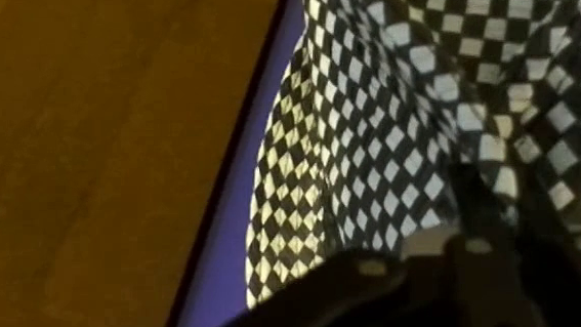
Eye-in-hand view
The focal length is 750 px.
Question: Find the distance between point (162, 323) and the camera.
Answer: Roughly 50.8 cm.

Question: Find the distance between point (128, 11) and the camera.
Answer: Roughly 51.6 cm.

Question: Find the distance between point (134, 71) and the camera.
Answer: Roughly 51.4 cm.

Question: Find the distance between point (78, 10) and the camera.
Answer: Roughly 49.2 cm.

Question: Find the distance between point (61, 255) and the camera.
Answer: Roughly 46.9 cm.

Question: Find the distance between point (3, 27) and the camera.
Answer: Roughly 46.2 cm.

Question: Determine whether point (214, 96) is positioned at a distance of less than 20 cm from the camera. Return a boolean.
Answer: False

